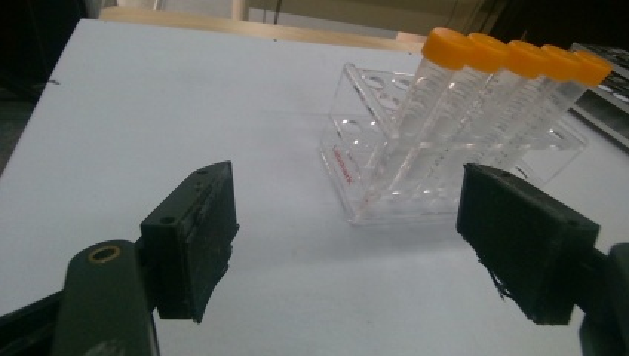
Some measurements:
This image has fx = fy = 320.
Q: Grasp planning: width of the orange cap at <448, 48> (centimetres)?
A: roughly 1.9 centimetres
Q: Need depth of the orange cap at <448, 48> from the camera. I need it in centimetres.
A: Its depth is about 14.0 centimetres.
